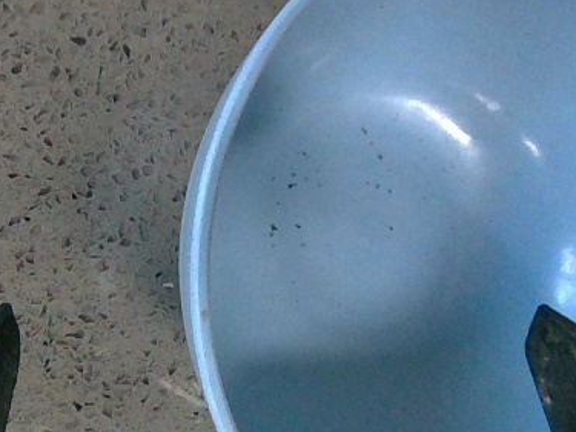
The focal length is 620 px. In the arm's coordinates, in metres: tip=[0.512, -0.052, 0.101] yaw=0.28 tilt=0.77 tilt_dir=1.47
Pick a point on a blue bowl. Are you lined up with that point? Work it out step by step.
Blue bowl: at (452, 143)
Spot straight below the gripper: (163, 319)
Offset right in the image ≈ 0.080 m
Offset up in the image ≈ 0.052 m
Image right, in the arm's axes = (cos(yaw), sin(yaw)) = (cos(0.28), sin(0.28)) = (0.961, 0.276)
Image up, in the arm's axes = (-sin(yaw), cos(yaw)) = (-0.276, 0.961)
Move = offset right × image right + offset up × image up = 0.080 × (0.961, 0.276) + 0.052 × (-0.276, 0.961) = (0.063, 0.072) m
Target = tip + move = (0.512, -0.052) + (0.063, 0.072) = (0.575, 0.020) m
Distance to move = √(0.063² + 0.072²) = 0.096 m
Lined up (within 0.02 m)? 0.096 ≥ 0.02, so no
